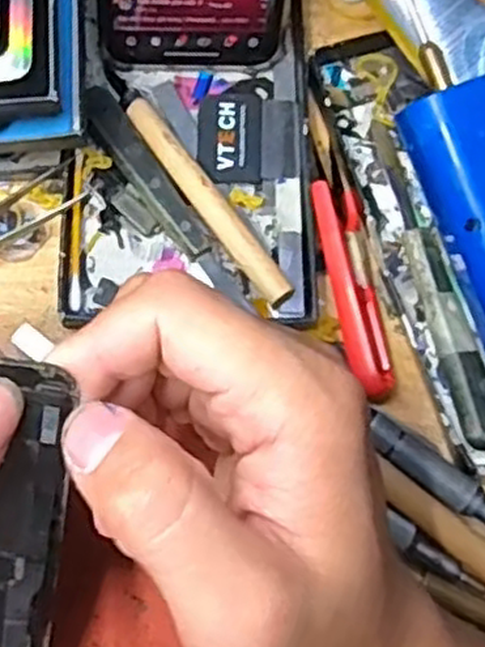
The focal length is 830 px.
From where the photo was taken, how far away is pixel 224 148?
0.333 meters

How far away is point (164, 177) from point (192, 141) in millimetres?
24

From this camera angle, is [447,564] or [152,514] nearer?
[152,514]

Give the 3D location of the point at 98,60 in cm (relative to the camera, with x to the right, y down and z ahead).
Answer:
(-6.1, -11.2, 34.0)

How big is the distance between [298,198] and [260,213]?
0.016 meters

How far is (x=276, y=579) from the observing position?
179 mm

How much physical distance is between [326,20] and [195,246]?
0.127 m

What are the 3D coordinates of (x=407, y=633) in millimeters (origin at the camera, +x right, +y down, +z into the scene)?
(40, 76, 217)

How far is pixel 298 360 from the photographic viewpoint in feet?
0.645

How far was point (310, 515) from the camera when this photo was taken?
0.632 feet

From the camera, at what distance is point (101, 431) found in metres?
0.192

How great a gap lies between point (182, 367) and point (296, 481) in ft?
0.120

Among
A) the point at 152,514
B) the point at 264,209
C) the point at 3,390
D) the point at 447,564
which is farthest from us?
the point at 264,209

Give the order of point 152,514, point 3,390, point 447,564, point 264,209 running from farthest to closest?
point 264,209 > point 447,564 > point 3,390 > point 152,514

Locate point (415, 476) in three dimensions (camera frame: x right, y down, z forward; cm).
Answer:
(6.0, 5.3, 30.5)

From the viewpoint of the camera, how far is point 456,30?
12.75 inches

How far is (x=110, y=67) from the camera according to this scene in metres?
0.340

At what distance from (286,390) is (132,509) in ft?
0.145

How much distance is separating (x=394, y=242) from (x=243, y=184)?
6.4cm

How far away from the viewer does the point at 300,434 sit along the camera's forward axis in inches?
7.58

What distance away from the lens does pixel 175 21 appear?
32.6 centimetres

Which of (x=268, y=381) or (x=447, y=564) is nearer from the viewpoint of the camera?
(x=268, y=381)
